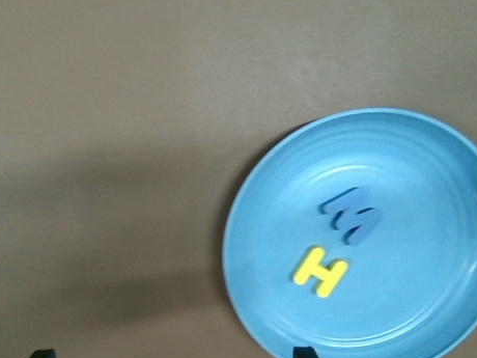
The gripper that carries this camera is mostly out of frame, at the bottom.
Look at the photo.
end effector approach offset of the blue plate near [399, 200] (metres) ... 0.131
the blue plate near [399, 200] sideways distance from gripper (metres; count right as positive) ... +0.155
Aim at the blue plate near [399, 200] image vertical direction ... up
